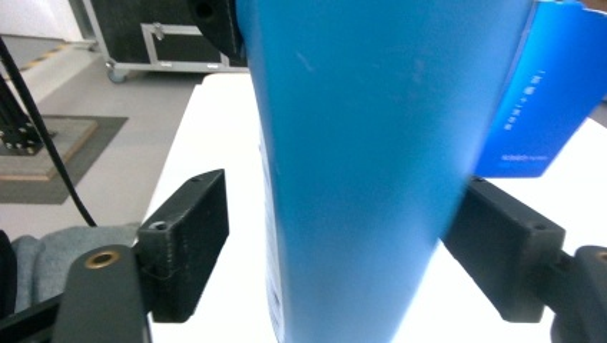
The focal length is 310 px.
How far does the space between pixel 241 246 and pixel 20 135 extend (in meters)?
1.44

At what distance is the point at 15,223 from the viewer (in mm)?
981

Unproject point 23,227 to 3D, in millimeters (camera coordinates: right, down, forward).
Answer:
(-877, 176, 971)

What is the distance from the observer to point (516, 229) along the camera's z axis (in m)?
0.06

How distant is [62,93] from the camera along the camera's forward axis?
1.63m

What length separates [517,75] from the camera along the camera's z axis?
238mm

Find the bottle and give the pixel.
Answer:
(380, 165)

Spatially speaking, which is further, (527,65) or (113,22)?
(113,22)

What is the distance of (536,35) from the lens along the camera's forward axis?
0.718 ft

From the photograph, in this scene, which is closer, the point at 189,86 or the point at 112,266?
the point at 112,266

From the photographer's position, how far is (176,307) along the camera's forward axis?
0.07m

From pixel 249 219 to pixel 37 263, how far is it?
0.21m

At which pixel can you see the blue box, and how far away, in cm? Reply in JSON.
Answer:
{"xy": [544, 100], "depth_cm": 25.4}

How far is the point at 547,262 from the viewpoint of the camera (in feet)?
0.20

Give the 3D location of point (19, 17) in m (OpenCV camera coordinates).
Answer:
(-1.882, -1.029, 2.061)

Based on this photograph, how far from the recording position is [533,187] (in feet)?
0.98

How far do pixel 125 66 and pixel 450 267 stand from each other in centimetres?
186.1

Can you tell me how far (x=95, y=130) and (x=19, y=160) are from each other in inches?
11.68
